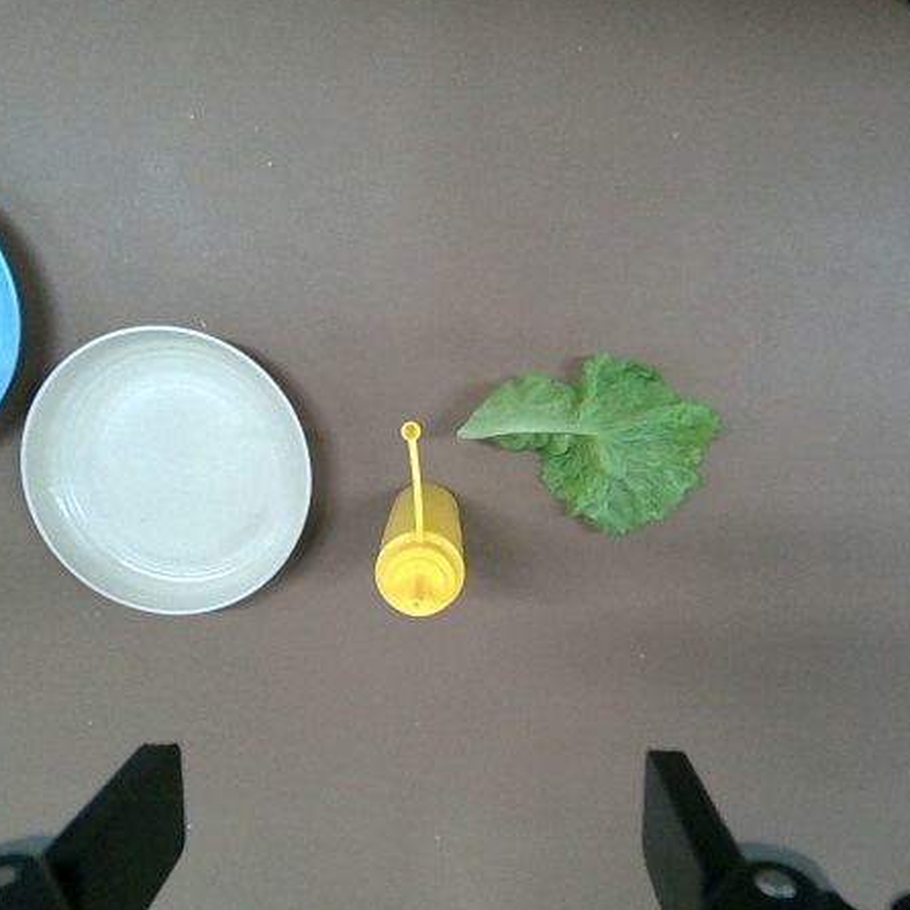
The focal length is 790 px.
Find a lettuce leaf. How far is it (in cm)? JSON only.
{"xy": [619, 441], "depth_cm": 53.1}
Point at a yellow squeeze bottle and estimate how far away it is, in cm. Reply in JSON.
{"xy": [419, 560], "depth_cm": 41.0}
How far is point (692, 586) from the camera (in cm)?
56.9
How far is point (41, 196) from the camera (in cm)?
52.2
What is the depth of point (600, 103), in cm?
50.7
